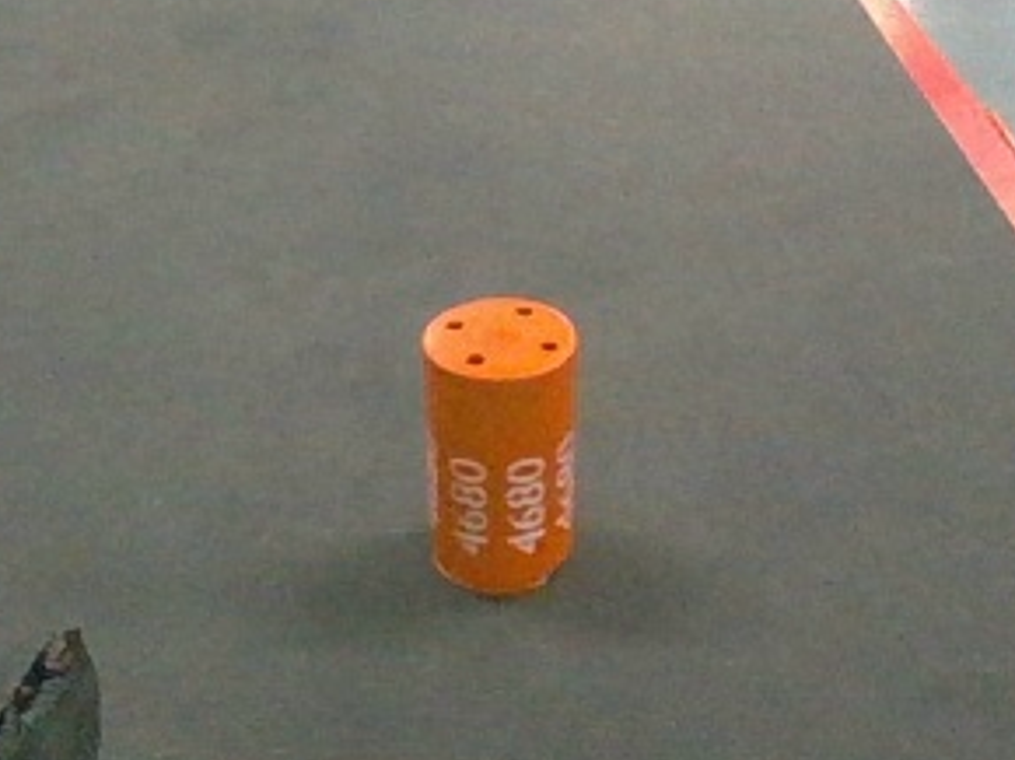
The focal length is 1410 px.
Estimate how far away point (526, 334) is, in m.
0.405
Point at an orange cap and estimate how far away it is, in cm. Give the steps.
Pixel: (502, 446)
Edges: (500, 299), (500, 593)
Size in pixels = 593 − 299 = 294 px
Physical size ≈ 8.9 cm
Depth = focal length × physical size ÷ size in pixels = 1410 × 8.9 ÷ 294 = 42.7 cm
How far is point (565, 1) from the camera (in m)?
0.962
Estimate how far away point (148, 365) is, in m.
0.545
